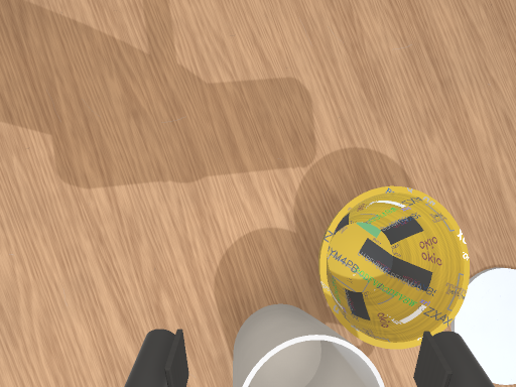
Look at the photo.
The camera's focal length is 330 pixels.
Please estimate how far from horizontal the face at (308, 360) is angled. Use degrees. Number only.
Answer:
0
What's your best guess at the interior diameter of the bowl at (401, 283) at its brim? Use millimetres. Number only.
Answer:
94
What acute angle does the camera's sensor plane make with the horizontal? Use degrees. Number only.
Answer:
9
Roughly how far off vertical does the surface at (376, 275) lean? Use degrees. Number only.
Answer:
90
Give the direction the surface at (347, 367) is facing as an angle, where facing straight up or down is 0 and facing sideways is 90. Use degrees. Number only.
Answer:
86
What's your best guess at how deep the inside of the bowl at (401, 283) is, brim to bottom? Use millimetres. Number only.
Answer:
52
